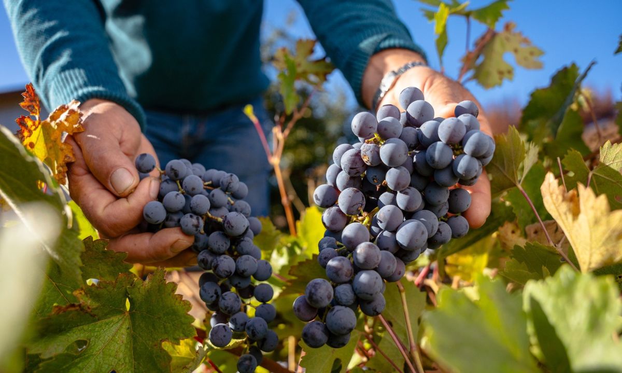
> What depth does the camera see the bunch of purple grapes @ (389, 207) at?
About 31.0 centimeters from the camera.
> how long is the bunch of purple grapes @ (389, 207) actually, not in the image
It's about 17.0 centimeters long.
